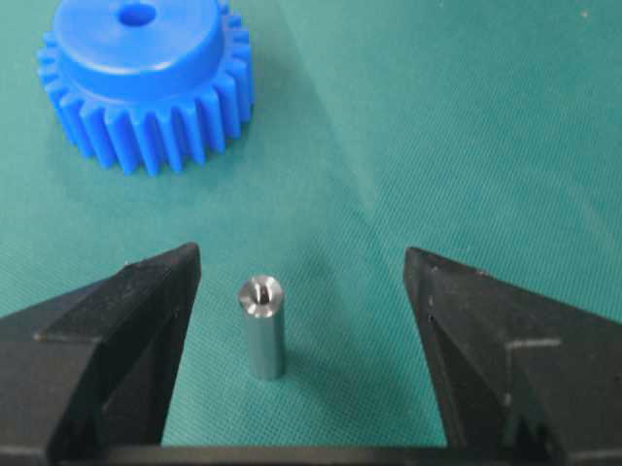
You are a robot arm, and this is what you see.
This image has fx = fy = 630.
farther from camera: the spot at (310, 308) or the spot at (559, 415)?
The spot at (310, 308)
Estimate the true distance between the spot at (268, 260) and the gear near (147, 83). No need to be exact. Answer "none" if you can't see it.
7 centimetres
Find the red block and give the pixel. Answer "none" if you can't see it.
none
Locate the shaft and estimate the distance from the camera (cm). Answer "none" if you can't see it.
(263, 325), 17 centimetres
